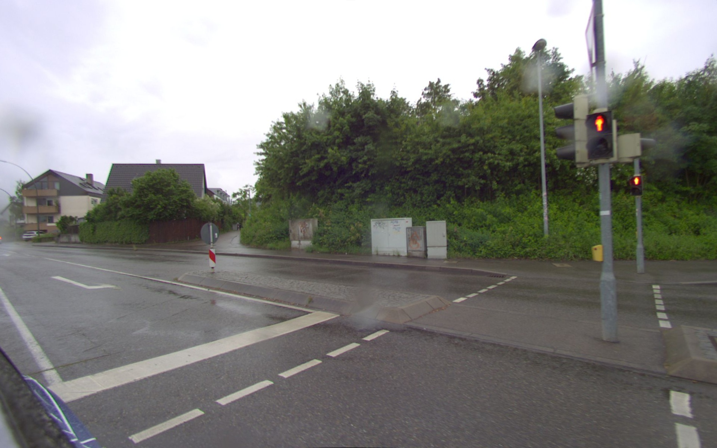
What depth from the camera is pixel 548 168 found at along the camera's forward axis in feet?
55.4

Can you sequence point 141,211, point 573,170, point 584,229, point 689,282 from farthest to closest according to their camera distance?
point 141,211, point 573,170, point 584,229, point 689,282

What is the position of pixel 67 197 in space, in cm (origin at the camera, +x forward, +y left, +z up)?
(6227, 4769, 413)

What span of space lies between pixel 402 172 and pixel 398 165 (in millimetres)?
748

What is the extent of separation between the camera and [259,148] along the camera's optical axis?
2413cm

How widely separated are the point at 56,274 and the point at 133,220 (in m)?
17.5

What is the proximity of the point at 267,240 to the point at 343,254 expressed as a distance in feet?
19.1

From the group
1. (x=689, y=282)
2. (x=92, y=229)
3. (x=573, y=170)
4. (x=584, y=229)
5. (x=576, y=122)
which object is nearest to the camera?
(x=576, y=122)

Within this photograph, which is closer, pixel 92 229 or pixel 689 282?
pixel 689 282

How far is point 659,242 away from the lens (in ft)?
44.3

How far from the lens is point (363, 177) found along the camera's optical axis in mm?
21793

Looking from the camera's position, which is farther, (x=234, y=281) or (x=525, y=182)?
(x=525, y=182)

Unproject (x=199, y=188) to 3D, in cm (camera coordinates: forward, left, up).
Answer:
(4450, 1831, 397)

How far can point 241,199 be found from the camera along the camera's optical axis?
52.6m

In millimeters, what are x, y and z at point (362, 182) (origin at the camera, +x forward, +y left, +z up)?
(20008, -508, 2124)

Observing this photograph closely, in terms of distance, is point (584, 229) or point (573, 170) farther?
point (573, 170)

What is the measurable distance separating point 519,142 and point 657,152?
18.6 ft

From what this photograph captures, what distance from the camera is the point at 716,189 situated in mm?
16325

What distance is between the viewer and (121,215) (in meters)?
27.7

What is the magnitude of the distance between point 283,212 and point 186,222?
35.3ft

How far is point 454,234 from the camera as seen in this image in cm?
1574

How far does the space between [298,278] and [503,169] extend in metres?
10.8

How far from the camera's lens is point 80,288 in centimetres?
900
